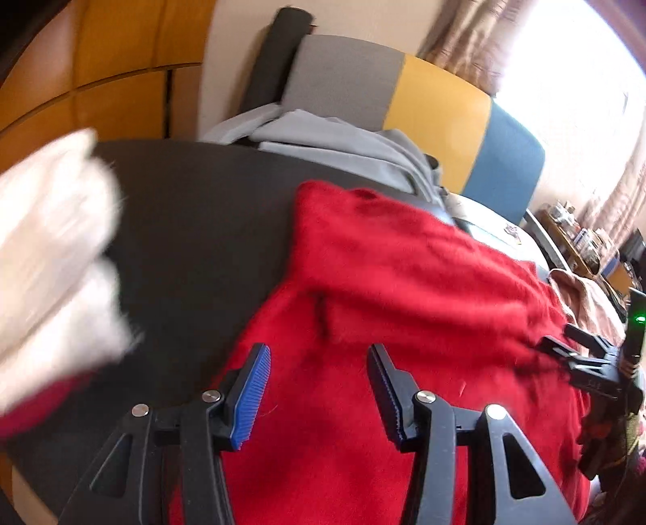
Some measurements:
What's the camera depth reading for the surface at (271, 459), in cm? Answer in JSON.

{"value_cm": 10.8}

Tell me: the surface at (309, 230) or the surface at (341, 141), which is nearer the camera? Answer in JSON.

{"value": "surface at (309, 230)"}

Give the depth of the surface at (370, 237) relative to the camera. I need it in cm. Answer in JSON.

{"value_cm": 21.6}

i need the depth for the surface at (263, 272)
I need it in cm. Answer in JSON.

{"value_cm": 20.6}

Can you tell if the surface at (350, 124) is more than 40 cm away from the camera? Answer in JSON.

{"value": true}

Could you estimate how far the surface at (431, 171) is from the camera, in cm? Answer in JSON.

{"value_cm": 69.2}

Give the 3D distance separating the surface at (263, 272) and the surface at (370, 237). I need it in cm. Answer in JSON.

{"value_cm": 9.9}

